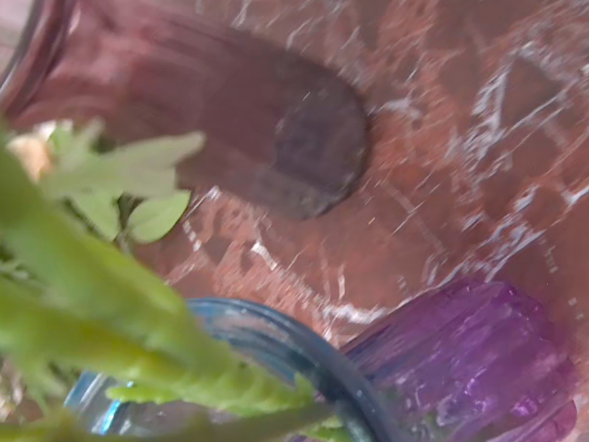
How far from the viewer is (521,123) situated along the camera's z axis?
27.4 cm

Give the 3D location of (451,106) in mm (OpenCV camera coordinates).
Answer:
(105, -72, 303)

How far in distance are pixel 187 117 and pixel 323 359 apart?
161 mm

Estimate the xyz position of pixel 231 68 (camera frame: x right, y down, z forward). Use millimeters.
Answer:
(-27, -69, 244)

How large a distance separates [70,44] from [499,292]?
228 millimetres

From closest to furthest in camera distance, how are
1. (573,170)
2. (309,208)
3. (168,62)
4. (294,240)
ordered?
1. (168,62)
2. (573,170)
3. (309,208)
4. (294,240)

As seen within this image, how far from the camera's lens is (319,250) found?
353 millimetres

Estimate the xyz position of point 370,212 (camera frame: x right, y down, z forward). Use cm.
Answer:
(5.5, -0.5, 33.1)

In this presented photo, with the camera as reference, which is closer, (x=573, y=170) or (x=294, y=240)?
(x=573, y=170)

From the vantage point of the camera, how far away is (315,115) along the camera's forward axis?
0.283m

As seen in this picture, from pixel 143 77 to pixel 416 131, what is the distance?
0.571 feet

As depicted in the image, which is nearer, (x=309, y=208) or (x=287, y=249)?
(x=309, y=208)

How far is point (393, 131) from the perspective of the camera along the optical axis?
328 mm

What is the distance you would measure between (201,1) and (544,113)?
32.3cm

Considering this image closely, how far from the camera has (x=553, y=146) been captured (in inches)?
10.24

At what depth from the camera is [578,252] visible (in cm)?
24.6

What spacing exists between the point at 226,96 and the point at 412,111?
137mm

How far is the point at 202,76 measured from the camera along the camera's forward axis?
0.234 meters

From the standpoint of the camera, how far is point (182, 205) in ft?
1.421

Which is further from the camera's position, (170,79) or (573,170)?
(573,170)

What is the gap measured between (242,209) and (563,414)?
0.272 m

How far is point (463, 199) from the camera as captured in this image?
0.957 feet

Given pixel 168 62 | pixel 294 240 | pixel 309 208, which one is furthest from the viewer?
pixel 294 240
